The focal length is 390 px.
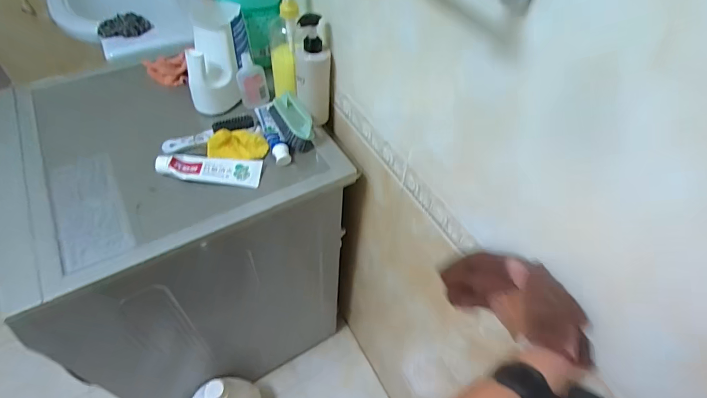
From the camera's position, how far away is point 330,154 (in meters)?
0.805

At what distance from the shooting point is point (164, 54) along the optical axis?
932 mm

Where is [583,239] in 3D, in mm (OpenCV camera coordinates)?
(270, 47, 452)

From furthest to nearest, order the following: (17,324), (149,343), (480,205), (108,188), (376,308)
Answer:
(376,308) → (149,343) → (108,188) → (17,324) → (480,205)

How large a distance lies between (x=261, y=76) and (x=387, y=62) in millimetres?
357

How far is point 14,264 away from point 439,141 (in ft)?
2.258

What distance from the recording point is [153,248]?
61.7cm

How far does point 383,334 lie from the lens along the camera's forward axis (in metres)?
1.164

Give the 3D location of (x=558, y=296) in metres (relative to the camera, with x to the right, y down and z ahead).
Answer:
(0.223, 0.106, 0.421)

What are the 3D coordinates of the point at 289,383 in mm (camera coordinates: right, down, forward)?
(-215, 617, 1295)

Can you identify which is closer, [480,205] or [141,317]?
[480,205]

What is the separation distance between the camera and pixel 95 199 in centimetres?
68.6

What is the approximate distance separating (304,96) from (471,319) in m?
0.531

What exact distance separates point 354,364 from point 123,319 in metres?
0.839

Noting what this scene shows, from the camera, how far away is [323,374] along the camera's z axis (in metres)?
1.293

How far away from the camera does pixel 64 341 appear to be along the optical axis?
67.1 cm

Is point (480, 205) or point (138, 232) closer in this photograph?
point (480, 205)

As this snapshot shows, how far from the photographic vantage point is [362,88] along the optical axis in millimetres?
700

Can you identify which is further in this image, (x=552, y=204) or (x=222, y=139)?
(x=222, y=139)

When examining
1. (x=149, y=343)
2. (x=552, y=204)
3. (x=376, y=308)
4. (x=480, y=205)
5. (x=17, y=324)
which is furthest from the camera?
(x=376, y=308)

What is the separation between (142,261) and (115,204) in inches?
6.06

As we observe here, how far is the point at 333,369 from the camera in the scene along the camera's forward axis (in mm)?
1299

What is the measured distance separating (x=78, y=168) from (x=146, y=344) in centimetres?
38.4
